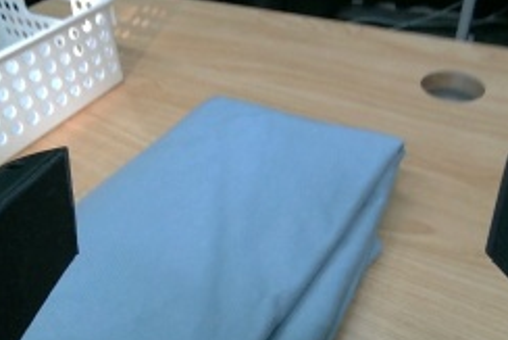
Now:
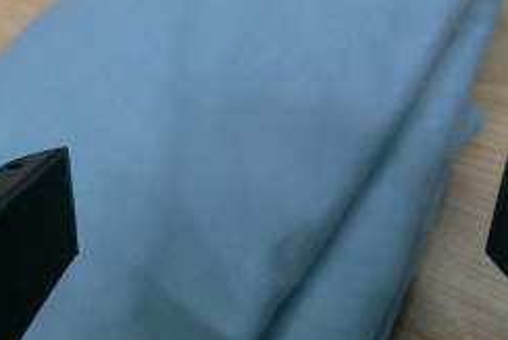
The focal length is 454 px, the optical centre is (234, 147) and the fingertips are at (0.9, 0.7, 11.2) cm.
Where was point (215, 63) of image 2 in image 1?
[239, 207]
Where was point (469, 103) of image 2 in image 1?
[374, 239]
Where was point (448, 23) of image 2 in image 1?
[362, 197]
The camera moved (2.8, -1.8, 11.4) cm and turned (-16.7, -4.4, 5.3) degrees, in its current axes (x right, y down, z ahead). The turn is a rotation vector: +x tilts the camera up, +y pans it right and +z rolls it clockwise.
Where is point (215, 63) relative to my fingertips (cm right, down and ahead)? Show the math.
Same point in image 1: (239, 207)
Lens distortion: small
With the camera's turn undone = (239, 207) rotated by (16.7, 4.4, -5.3) degrees = (274, 71)
Parallax in x = 274 - 215 = 59 px
Pixels from centre = 274 - 234 = 40 px
Depth = (focal length * move right - pixels from centre * move ahead) / parallax = (454 * 2.8 - 40 * 11.4) / 59 = (1271.2 - 456) / 59 = 815.2 / 59 = 13.8 cm
Right of the camera = (x - centre x) * depth / focal length = (215 - 234) * 13.8 / 454 = -0.6 cm
Down from the camera = (y - centre y) * depth / focal length = (63 - 147) * 13.8 / 454 = -2.6 cm
Offset = (right, down, depth) - fingertips = (-0.6, -2.6, 13.8) - (0.9, 0.7, 11.2) = (-1.5, -3.3, 2.6) cm
Would closing now pinch that exact spot? no
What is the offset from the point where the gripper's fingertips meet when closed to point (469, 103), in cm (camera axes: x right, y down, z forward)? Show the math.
Same point in image 1: (374, 239)
Lens distortion: small
With the camera's turn undone = (374, 239) rotated by (16.7, 4.4, -5.3) degrees = (413, 91)
Parallax in x = 413 - 469 = -56 px
Pixels from centre = 413 - 234 = 179 px
Depth = (focal length * move right - pixels from centre * move ahead) / parallax = (454 * 2.8 - 179 * 11.4) / (-56) = (1271.2 - 2040.6) / (-56) = -769.4 / (-56) = 13.7 cm
Right of the camera = (x - centre x) * depth / focal length = (469 - 234) * 13.7 / 454 = 7.1 cm
Down from the camera = (y - centre y) * depth / focal length = (103 - 147) * 13.7 / 454 = -1.3 cm
Offset = (right, down, depth) - fingertips = (7.1, -1.3, 13.7) - (0.9, 0.7, 11.2) = (6.2, -2.0, 2.5) cm
Would closing now pinch that exact spot? no
